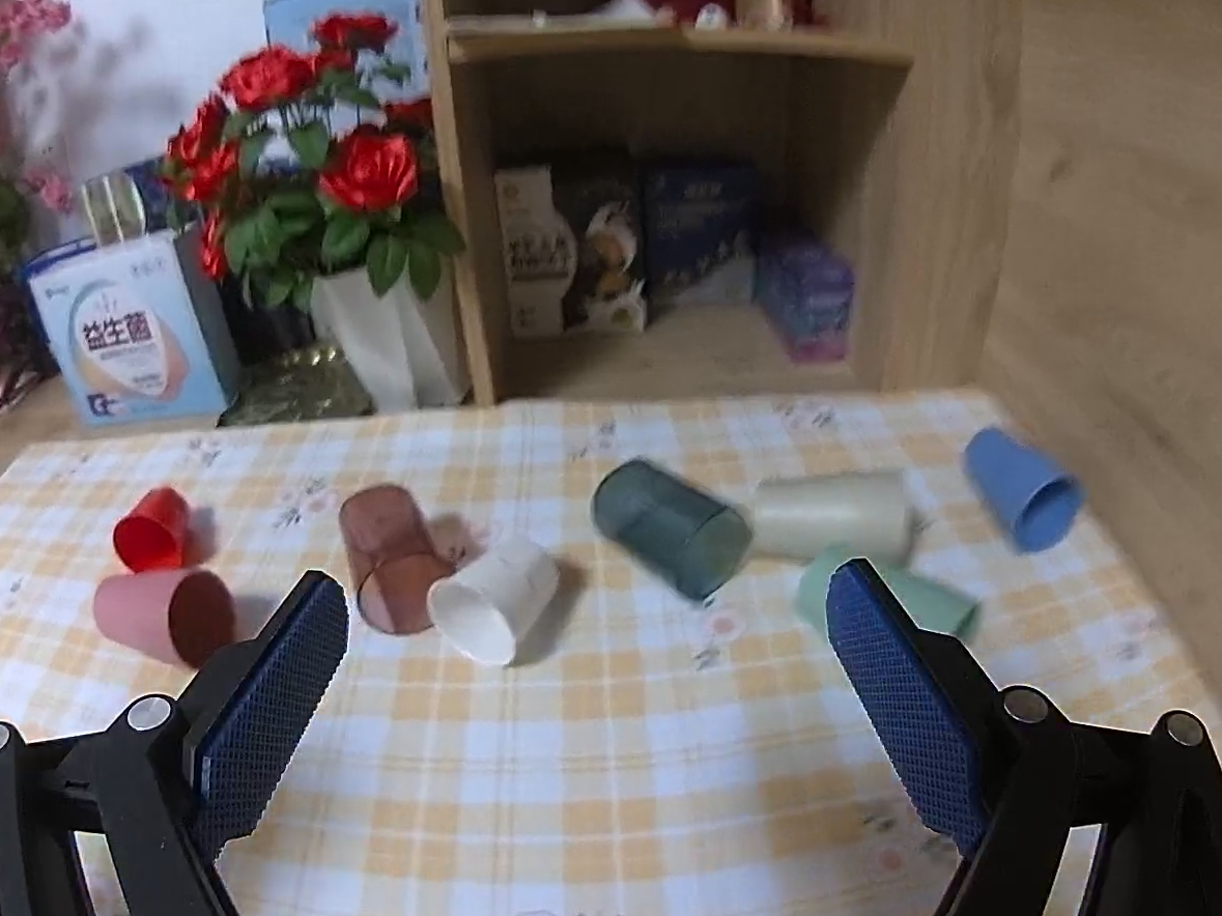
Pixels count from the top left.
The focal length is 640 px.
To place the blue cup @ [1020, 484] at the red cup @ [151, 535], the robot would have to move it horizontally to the left in the image.
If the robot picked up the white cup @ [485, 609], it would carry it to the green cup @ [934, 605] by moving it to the right in the frame.
